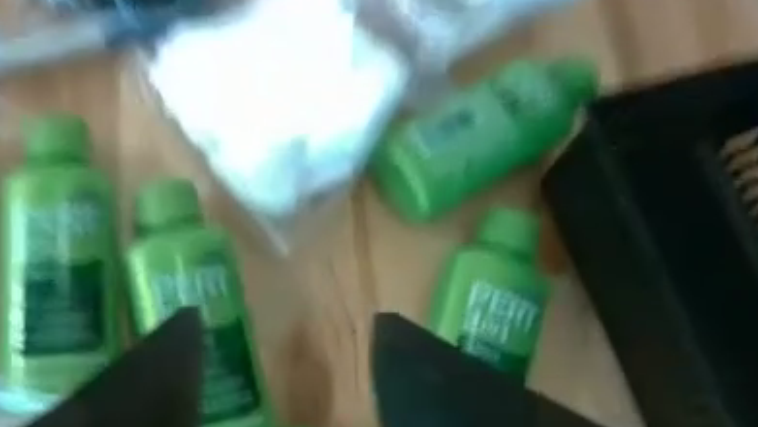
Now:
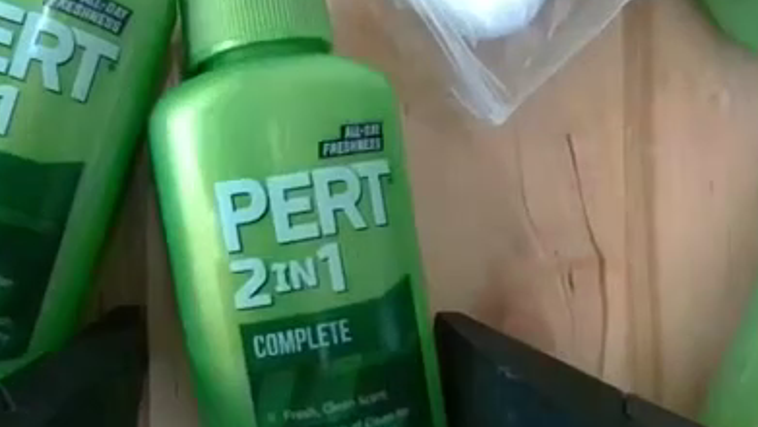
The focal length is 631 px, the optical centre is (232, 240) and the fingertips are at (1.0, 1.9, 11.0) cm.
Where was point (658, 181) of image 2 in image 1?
[376, 285]
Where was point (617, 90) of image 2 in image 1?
[350, 241]
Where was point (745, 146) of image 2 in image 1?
[416, 266]
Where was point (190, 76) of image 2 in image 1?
[139, 230]
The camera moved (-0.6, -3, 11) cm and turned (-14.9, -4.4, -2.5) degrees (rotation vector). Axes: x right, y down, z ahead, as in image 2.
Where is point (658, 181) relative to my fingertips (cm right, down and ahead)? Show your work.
In image 1: (376, 285)
Lens distortion: small
Corrected for the turn = (376, 285) rotated by (14.9, 4.4, 2.5) degrees = (432, 126)
Disparity in x = 432 - 658 = -226 px
Pixels from centre = 432 - 232 = 200 px
Depth = (focal length * move right - pixels from centre * move ahead) / disparity = (631 * (-0.6) - 200 * 11) / (-226) = (-378.6 - 2200) / (-226) = -2578.6 / (-226) = 11.4 cm
Right of the camera = (x - centre x) * depth / focal length = (658 - 232) * 11.4 / 631 = 7.7 cm
Down from the camera = (y - centre y) * depth / focal length = (181 - 240) * 11.4 / 631 = -1.1 cm
Offset = (right, down, depth) - fingertips = (7.7, -1.1, 11.4) - (1.0, 1.9, 11.0) = (6.7, -3.0, 0.4) cm
Between the fingers? no
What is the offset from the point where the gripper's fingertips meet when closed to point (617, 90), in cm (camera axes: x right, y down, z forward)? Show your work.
In image 1: (350, 241)
Lens distortion: small
Corrected for the turn = (350, 241) rotated by (14.9, 4.4, 2.5) degrees = (410, 78)
Disparity in x = 410 - 617 = -207 px
Pixels from centre = 410 - 232 = 178 px
Depth = (focal length * move right - pixels from centre * move ahead) / disparity = (631 * (-0.6) - 178 * 11) / (-207) = (-378.6 - 1958) / (-207) = -2336.6 / (-207) = 11.3 cm
Right of the camera = (x - centre x) * depth / focal length = (617 - 232) * 11.3 / 631 = 6.9 cm
Down from the camera = (y - centre y) * depth / focal length = (90 - 240) * 11.3 / 631 = -2.7 cm
Offset = (right, down, depth) - fingertips = (6.9, -2.7, 11.3) - (1.0, 1.9, 11.0) = (5.9, -4.6, 0.3) cm
Between the fingers? no
